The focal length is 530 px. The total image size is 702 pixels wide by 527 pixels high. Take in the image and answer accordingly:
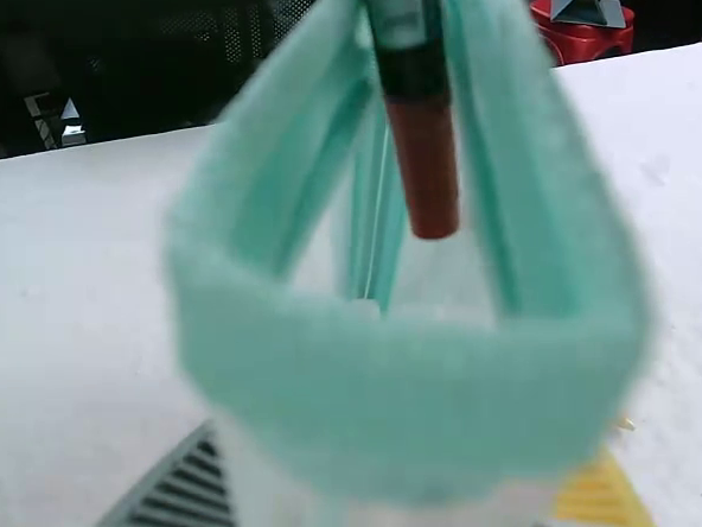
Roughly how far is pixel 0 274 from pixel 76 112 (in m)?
0.414

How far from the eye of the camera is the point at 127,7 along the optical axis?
0.508 meters

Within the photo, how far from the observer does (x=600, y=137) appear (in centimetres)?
44.5

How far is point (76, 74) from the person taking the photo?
564mm

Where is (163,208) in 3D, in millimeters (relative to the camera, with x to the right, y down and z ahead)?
(-133, -39, 378)

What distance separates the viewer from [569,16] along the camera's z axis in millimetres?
1653

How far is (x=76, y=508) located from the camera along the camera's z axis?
22.9 centimetres

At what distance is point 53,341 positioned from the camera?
0.294 meters

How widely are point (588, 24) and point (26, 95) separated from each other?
1616 millimetres

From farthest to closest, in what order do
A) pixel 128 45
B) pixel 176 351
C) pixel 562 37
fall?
pixel 562 37, pixel 128 45, pixel 176 351

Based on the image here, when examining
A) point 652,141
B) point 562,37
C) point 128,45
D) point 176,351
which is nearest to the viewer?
point 176,351

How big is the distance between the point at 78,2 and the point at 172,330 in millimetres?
369

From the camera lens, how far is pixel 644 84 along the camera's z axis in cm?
51.2

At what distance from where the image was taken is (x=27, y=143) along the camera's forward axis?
1480 millimetres

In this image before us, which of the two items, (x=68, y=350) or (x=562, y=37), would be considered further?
(x=562, y=37)

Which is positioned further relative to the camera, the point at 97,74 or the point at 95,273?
the point at 97,74

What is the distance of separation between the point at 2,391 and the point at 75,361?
0.035m

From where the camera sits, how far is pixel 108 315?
307 millimetres

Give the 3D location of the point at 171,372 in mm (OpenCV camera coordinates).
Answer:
(-94, 57, 279)

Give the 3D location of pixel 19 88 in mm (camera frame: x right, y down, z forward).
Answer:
(-889, -469, 1441)

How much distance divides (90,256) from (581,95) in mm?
436

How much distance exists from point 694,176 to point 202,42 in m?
0.466

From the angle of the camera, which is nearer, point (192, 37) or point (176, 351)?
point (176, 351)
